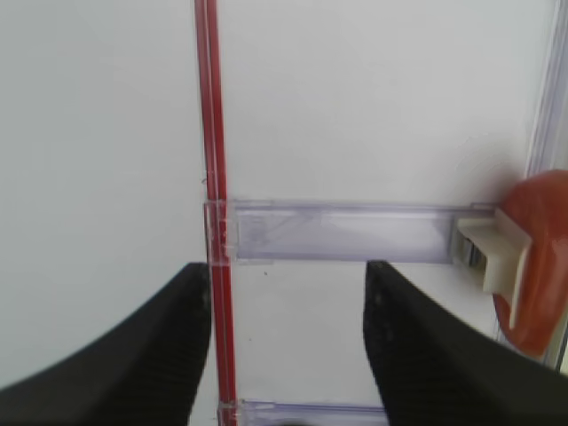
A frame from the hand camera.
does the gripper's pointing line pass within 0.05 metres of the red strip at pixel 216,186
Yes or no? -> Yes
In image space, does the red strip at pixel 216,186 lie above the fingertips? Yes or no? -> Yes.
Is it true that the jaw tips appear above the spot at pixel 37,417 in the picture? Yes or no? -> Yes.
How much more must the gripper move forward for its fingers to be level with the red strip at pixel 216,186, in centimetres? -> About 11.8 centimetres along the axis.
